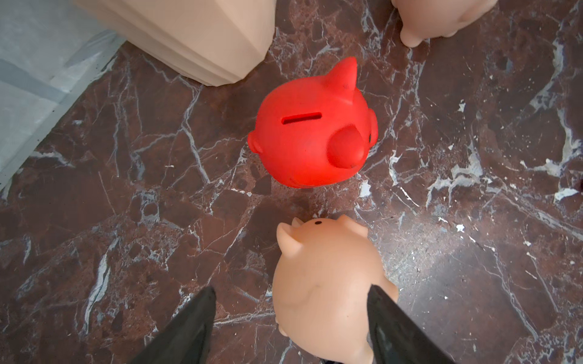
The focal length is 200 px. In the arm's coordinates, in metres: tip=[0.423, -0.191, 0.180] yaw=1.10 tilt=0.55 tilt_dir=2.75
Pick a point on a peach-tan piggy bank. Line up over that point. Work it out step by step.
Peach-tan piggy bank: at (329, 268)
Going straight down, the gripper lands at: (295, 250)
Offset right in the image ≈ 0.027 m
Offset up in the image ≈ -0.010 m
Image right, in the arm's axes = (cos(yaw), sin(yaw)) = (cos(1.10), sin(1.10)) = (0.454, 0.891)
Image up, in the arm's axes = (-sin(yaw), cos(yaw)) = (-0.891, 0.454)
Move = offset right × image right + offset up × image up = 0.027 × (0.454, 0.891) + (-0.010) × (-0.891, 0.454) = (0.021, 0.020) m
Target = tip + move = (0.423, -0.191) + (0.021, 0.020) = (0.444, -0.171) m
Length of the move = √(0.021² + 0.020²) = 0.029 m
Already lined up (within 0.02 m)? 0.029 ≥ 0.02, so no
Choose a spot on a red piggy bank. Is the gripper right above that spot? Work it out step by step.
Red piggy bank: at (312, 138)
Going straight down, the gripper lands at: (295, 250)
Offset right in the image ≈ 0.016 m
Offset up in the image ≈ 0.088 m
Image right, in the arm's axes = (cos(yaw), sin(yaw)) = (cos(1.10), sin(1.10)) = (0.454, 0.891)
Image up, in the arm's axes = (-sin(yaw), cos(yaw)) = (-0.891, 0.454)
Move = offset right × image right + offset up × image up = 0.016 × (0.454, 0.891) + 0.088 × (-0.891, 0.454) = (-0.071, 0.054) m
Target = tip + move = (0.423, -0.191) + (-0.071, 0.054) = (0.352, -0.137) m
Length of the move = √((-0.071)² + 0.054²) = 0.089 m
Lined up (within 0.02 m)? 0.089 ≥ 0.02, so no
